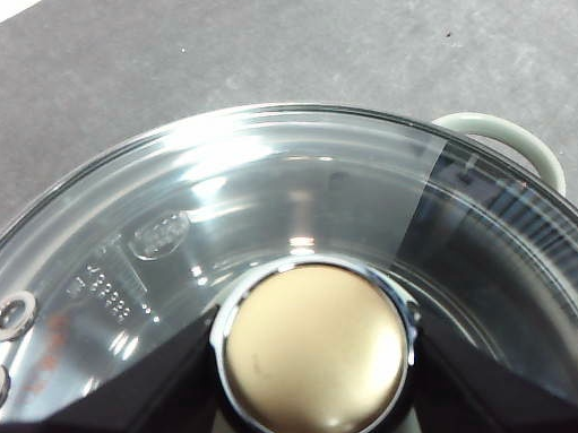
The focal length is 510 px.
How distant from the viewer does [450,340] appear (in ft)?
0.348

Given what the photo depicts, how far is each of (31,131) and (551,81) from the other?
41.0 centimetres

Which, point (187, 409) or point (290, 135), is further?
point (290, 135)

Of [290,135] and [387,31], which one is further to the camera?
[387,31]

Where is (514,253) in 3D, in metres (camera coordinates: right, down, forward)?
(0.090, 0.015, 0.202)

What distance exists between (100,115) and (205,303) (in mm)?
236

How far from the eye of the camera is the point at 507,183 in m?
0.201

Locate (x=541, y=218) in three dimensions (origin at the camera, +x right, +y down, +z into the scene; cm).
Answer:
(9.7, 0.1, 19.5)

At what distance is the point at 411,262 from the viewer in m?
0.233

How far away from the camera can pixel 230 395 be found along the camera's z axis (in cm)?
9.7

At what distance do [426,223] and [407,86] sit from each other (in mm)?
225

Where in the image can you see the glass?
(284, 188)

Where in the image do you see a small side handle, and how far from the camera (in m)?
[498,132], 0.237 m

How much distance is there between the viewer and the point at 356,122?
0.218 meters

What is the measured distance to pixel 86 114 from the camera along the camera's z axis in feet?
1.319

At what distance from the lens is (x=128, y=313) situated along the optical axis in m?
0.211

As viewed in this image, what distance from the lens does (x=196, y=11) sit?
46.5 centimetres

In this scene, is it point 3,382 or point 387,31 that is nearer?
point 3,382

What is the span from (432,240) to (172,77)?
0.924 feet
